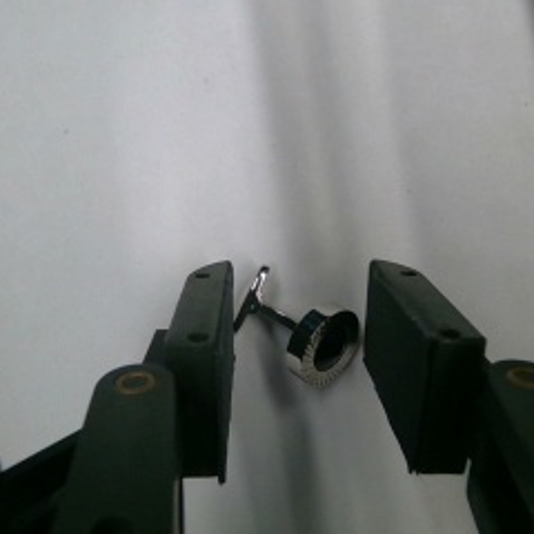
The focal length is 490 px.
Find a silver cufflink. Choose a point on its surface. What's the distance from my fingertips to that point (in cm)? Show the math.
Where the fingertips would meet: at (297, 295), depth ≈ 11.2 cm
Silver cufflink: at (323, 339), depth ≈ 9.9 cm
Ahead = object depth - fingertip depth = 9.9 - 11.2 = -1.3 cm
Right of the fingertips ≈ 0.4 cm
Down from the fingertips ≈ 0.8 cm
Distance = sqrt(ahead^2 + right^2 + down^2) = sqrt((-1.3)^2 + 0.4^2 + 0.8^2) = 1.6 cm
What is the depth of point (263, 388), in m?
0.112
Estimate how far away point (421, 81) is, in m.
0.122
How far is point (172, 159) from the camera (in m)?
0.120
